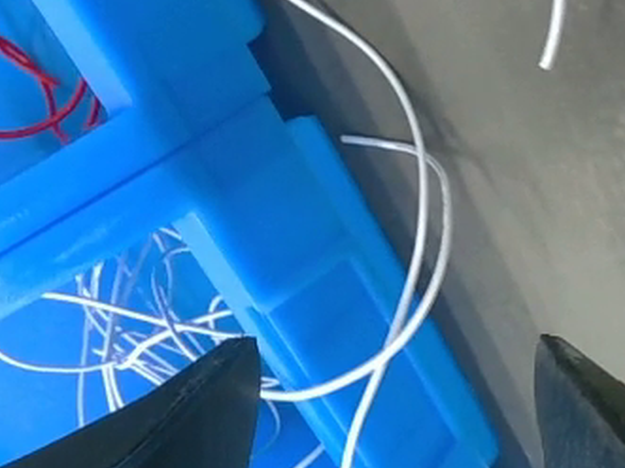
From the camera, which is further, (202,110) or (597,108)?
(202,110)

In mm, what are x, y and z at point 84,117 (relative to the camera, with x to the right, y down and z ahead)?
(-91, -47, 310)

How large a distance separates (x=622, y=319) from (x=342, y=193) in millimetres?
78

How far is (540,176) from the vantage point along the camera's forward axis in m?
0.165

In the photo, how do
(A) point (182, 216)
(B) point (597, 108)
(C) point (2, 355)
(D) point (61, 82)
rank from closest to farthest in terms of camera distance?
(B) point (597, 108) < (A) point (182, 216) < (D) point (61, 82) < (C) point (2, 355)

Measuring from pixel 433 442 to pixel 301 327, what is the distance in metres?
0.055

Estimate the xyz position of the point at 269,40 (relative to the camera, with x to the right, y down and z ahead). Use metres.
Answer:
(-0.011, -0.053, 0.206)

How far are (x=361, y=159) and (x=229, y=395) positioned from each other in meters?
0.099

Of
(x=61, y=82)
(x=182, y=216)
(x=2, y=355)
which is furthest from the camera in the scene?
(x=2, y=355)

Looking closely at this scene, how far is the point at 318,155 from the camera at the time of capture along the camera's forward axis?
19.9 centimetres

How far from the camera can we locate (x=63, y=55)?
0.974 ft

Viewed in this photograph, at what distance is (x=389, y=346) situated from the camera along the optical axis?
17.0 cm

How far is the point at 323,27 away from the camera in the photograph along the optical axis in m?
0.188

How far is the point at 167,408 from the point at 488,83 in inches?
3.92

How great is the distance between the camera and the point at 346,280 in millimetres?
185

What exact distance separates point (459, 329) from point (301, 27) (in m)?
0.099

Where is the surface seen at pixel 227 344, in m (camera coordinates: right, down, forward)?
(-0.016, 0.021, 0.139)

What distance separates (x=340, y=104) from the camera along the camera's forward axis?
0.201 meters

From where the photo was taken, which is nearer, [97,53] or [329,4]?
[97,53]

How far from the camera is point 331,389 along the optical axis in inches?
6.87

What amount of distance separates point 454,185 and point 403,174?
1.7 cm

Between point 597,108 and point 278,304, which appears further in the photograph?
point 278,304

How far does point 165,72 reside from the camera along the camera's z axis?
162 mm
